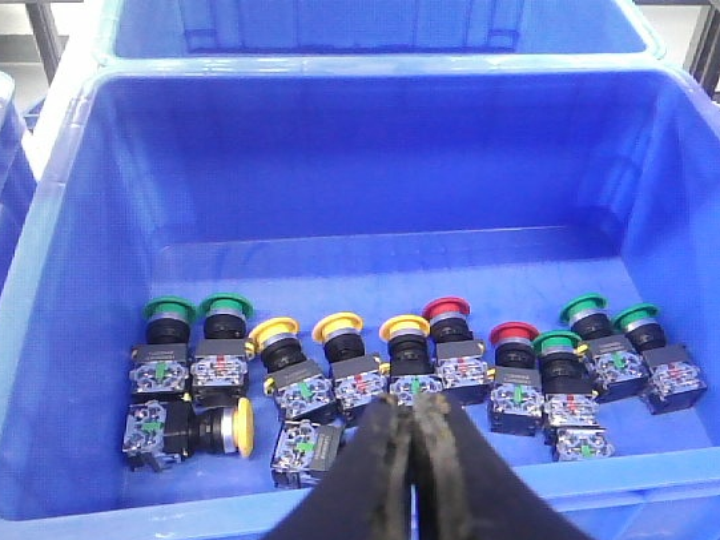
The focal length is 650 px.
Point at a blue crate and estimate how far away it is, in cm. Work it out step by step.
Location: (140, 27)
Endpoints: (101, 31), (648, 24)
Span in pixels = sqrt((648 - 101)**2 + (31 - 24)**2) = 547 px
Real span ~ 41.8 cm
Depth = focal length * real span / span in pixels = 650 * 41.8 / 547 = 49.7 cm
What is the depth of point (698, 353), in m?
0.476
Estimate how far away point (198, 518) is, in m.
0.247
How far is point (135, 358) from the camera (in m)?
0.436
